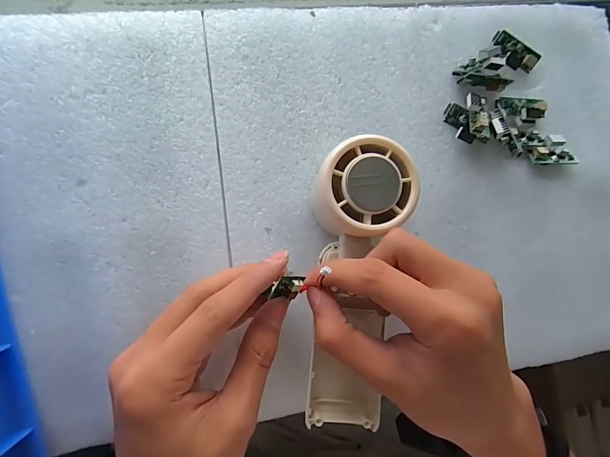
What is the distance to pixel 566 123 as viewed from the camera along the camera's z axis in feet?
0.880

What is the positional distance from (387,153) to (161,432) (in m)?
0.173

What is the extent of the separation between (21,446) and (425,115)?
326 millimetres

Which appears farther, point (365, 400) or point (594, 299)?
point (594, 299)

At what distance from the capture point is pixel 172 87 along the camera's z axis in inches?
8.85

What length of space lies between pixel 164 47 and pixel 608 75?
13.72 inches

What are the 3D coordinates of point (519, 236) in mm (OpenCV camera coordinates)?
(161, 6, 257)

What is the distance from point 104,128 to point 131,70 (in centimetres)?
4.2

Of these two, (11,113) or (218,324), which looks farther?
(11,113)

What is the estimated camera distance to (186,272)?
22.0cm

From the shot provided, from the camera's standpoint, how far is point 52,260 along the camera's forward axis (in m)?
0.210

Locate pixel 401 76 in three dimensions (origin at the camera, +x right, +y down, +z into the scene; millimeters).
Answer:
(71, -111, 249)

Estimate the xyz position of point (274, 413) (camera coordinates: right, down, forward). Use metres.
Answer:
(-0.020, 0.123, 0.226)

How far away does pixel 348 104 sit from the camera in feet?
0.793

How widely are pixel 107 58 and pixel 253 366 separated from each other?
0.211 metres

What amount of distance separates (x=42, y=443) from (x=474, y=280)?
0.865ft

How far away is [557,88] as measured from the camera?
10.68 inches

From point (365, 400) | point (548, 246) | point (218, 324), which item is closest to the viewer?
point (218, 324)

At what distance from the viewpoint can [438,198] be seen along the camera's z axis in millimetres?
246

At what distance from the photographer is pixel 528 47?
262 millimetres

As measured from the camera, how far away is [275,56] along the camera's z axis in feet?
0.772

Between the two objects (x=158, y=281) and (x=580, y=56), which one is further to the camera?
(x=580, y=56)

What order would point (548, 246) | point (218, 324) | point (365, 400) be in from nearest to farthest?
point (218, 324), point (365, 400), point (548, 246)
